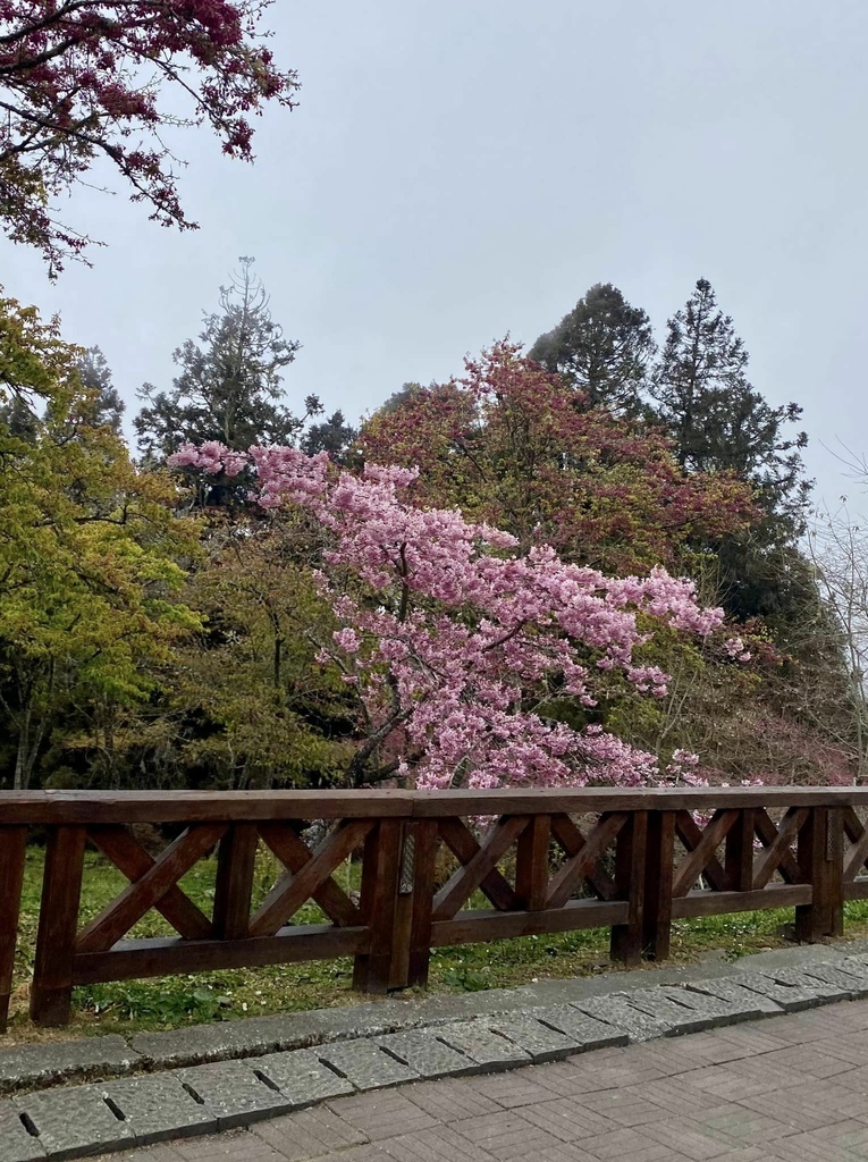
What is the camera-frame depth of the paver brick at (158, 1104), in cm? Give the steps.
Edges: (100, 1086), (215, 1128)
Real size across the line of sight ≈ 38.2 cm
Apparent size = √((215 - 100)² + (1128 - 1086)²) = 122 px
Focal length ≈ 960 px
Depth = focal length · real size / apparent size = 960 · 38.2 / 122 = 300.6 cm
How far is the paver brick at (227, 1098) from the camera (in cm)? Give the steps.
Edges: (178, 1073), (290, 1108)
Real size across the line of sight ≈ 38.6 cm
Apparent size = √((290 - 178)² + (1108 - 1073)²) = 117 px
Depth = focal length · real size / apparent size = 960 · 38.6 / 117 = 316.7 cm
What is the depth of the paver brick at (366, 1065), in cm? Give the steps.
Edges: (313, 1050), (419, 1078)
Real size across the line of sight ≈ 40.0 cm
Apparent size = √((419 - 313)² + (1078 - 1050)²) = 110 px
Depth = focal length · real size / apparent size = 960 · 40.0 / 110 = 349.1 cm
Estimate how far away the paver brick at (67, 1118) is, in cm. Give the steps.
Edges: (14, 1100), (135, 1141)
Real size across the line of sight ≈ 38.0 cm
Apparent size = √((135 - 14)² + (1141 - 1100)²) = 128 px
Depth = focal length · real size / apparent size = 960 · 38.0 / 128 = 285.0 cm
